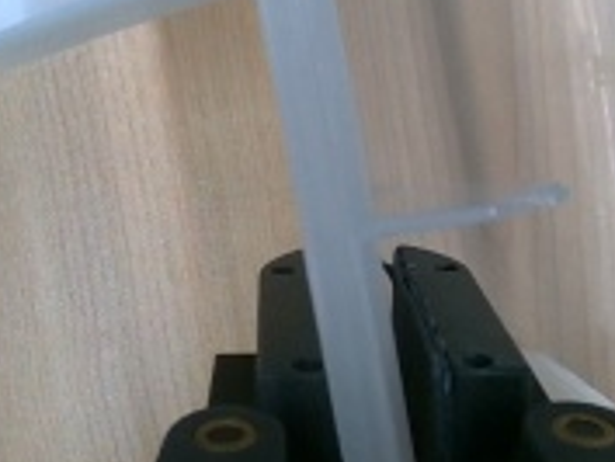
point (449,328) range from camera: 7.9 cm.
point (481,210) depth from viewpoint: 15.7 cm.
line length point (112,213) to point (112,390): 3.8 cm.
